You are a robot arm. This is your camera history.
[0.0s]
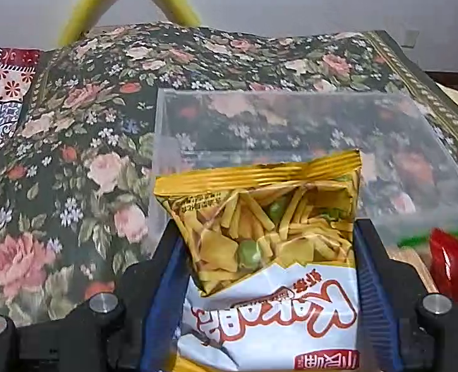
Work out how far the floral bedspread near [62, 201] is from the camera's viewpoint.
About 34.1 centimeters.

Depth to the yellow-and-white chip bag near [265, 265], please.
About 10.7 centimeters.

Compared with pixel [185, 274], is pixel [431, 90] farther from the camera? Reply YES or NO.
YES.

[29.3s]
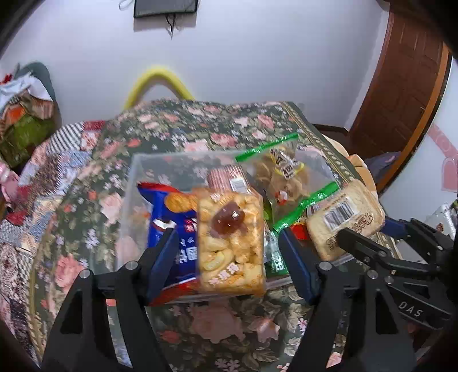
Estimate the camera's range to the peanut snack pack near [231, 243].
About 11.2 centimeters.

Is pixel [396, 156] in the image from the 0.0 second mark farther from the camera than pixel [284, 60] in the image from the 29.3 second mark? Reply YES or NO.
NO.

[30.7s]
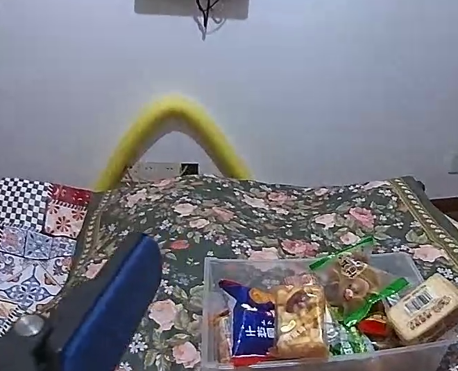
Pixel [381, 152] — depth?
About 174.1 centimeters.

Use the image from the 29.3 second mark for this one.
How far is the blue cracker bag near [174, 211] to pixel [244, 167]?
About 10.7 centimeters.

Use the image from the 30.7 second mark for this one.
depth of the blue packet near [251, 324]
About 40.0 centimeters.

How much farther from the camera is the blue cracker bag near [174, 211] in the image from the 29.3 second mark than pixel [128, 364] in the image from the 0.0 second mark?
5.9 centimeters.

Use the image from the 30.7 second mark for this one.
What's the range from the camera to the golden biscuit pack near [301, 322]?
About 38.5 centimeters.

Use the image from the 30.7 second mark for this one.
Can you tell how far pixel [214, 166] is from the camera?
About 170.1 centimeters.

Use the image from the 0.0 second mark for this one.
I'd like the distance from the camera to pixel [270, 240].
About 10.9 centimeters.

